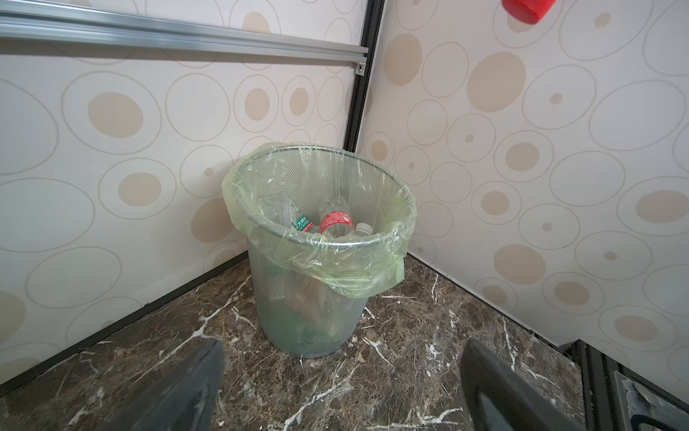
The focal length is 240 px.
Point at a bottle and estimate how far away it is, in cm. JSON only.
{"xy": [336, 220], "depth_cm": 40.4}
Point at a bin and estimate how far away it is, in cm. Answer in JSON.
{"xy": [319, 276], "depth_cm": 28.5}
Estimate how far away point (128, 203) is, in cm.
39.3
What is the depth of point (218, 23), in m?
0.37
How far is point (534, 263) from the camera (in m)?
0.57
